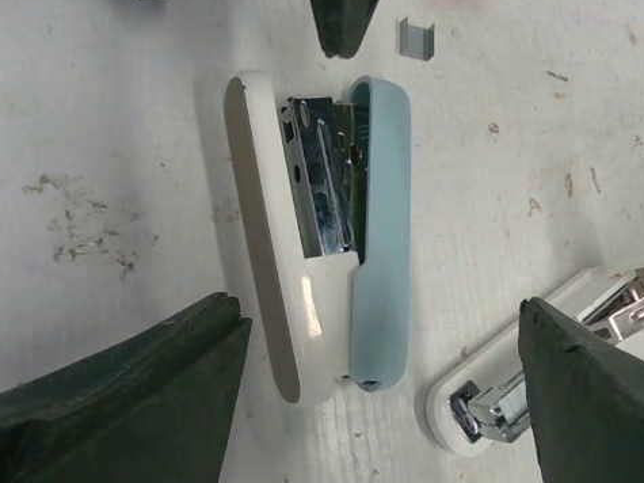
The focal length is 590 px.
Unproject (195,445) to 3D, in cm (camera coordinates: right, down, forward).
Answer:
(-2.4, 4.0, 11.8)

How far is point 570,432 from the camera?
0.099 metres

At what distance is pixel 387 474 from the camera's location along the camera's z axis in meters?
0.204

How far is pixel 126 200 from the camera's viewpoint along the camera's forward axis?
191 millimetres

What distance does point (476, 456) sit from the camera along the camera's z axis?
0.217 m

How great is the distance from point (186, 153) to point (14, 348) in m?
0.076

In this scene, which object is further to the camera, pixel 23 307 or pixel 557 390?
pixel 23 307

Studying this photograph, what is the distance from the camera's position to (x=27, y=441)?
2.70 inches

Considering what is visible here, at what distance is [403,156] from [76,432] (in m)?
0.146

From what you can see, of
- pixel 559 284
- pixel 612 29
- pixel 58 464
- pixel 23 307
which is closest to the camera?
pixel 58 464

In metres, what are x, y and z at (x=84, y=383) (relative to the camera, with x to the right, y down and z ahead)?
(-0.035, 0.021, 0.092)

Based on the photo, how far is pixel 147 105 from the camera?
7.78 inches

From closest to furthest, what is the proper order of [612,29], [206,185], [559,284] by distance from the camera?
1. [206,185]
2. [559,284]
3. [612,29]

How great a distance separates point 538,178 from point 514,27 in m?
0.070

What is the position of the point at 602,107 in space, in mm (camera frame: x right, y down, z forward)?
(134, -64, 266)

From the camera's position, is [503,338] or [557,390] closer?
[557,390]

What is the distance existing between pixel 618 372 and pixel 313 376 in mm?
105

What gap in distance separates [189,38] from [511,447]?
19.1cm

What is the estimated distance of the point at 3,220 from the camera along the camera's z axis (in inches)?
7.07

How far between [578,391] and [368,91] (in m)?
0.132

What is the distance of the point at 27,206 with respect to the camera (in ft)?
0.598

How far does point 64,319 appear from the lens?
181mm

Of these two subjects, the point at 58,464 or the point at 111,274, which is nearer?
the point at 58,464
